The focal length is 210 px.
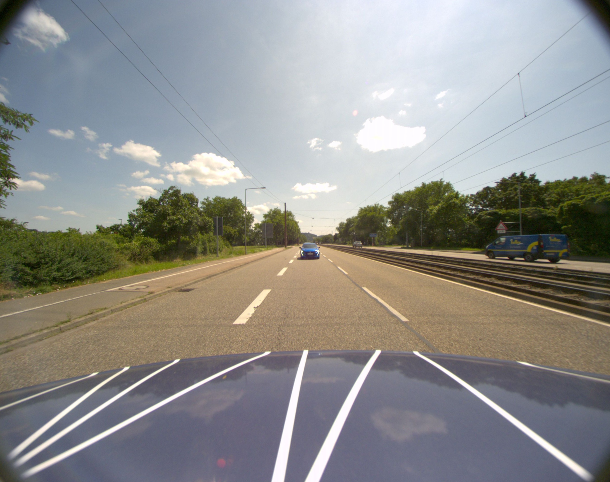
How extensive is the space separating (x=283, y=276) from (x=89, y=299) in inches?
263

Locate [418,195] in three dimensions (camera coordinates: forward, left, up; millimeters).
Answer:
(51427, -26846, 11491)

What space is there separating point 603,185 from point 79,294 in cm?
5827

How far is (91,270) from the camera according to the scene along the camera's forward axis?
8.06 metres

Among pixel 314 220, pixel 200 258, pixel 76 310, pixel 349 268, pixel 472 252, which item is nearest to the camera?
pixel 76 310

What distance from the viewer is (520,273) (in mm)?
10889

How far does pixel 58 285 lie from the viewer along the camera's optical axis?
685cm

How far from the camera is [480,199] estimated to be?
3938 cm

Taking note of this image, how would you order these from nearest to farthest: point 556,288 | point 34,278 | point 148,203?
1. point 34,278
2. point 556,288
3. point 148,203

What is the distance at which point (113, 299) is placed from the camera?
20.5 ft

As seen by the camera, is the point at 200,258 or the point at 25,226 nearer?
the point at 25,226

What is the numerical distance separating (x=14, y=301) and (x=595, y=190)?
5295 centimetres

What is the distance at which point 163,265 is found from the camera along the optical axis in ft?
41.5

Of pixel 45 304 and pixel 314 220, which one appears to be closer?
pixel 45 304

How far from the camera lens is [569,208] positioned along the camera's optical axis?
18.7 meters

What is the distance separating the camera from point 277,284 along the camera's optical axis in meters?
8.56

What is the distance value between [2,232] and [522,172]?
5396 cm

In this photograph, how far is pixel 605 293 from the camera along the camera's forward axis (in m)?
6.16

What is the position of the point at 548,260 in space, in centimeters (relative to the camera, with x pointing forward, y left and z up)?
(1384, -1569, -112)

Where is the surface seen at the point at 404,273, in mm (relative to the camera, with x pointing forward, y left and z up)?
(10535, -4816, -1471)

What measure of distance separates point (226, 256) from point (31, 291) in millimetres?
14520

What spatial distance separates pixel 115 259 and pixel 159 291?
429 centimetres

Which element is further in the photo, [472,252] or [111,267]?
[472,252]
